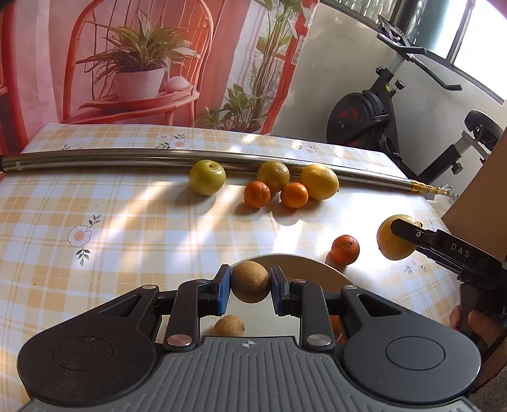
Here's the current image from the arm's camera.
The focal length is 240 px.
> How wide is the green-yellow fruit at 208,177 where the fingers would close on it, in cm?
4.6
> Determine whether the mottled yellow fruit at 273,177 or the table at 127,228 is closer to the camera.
table
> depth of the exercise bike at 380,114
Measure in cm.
100.3
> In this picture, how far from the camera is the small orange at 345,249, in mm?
268
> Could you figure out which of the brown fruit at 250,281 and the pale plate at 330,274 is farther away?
pale plate
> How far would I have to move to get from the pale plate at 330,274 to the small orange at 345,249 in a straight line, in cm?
4.7
